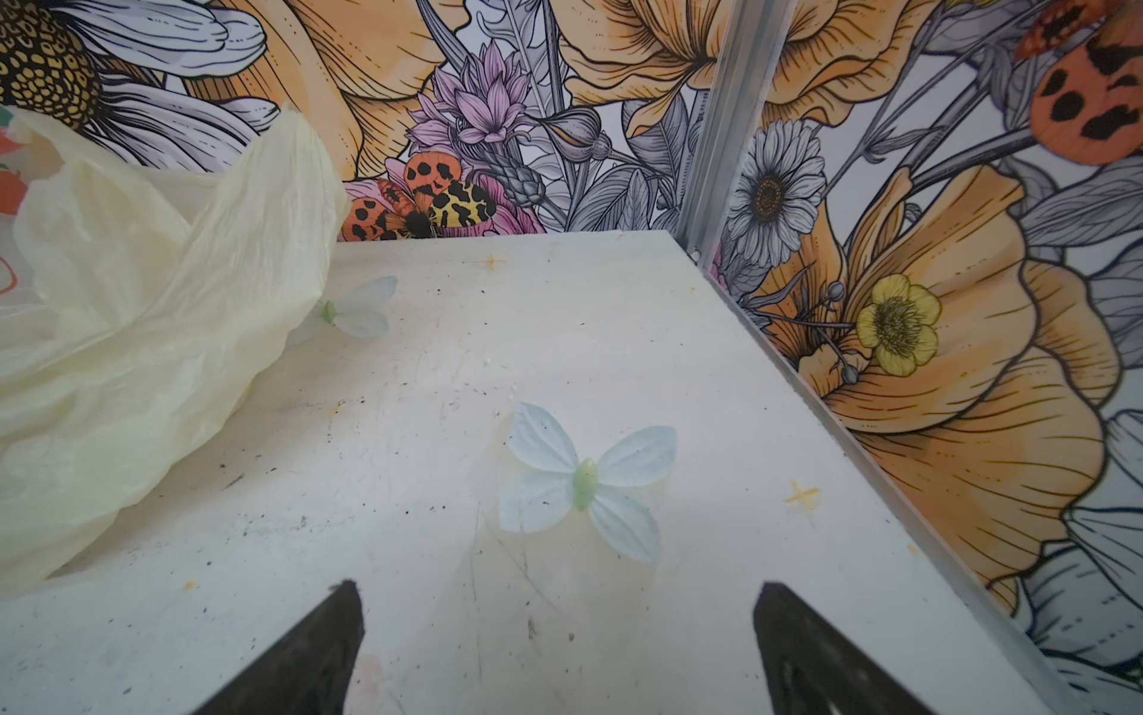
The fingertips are 9.2 cm off the table.
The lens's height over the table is 19.4 cm.
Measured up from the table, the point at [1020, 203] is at 12.3 cm.
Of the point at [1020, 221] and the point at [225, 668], the point at [1020, 221] is higher.
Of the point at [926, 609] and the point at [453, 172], the point at [926, 609] is lower.
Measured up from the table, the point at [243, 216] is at 11.0 cm.
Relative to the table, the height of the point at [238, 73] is 12.4 cm.
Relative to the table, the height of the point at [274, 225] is 10.5 cm.
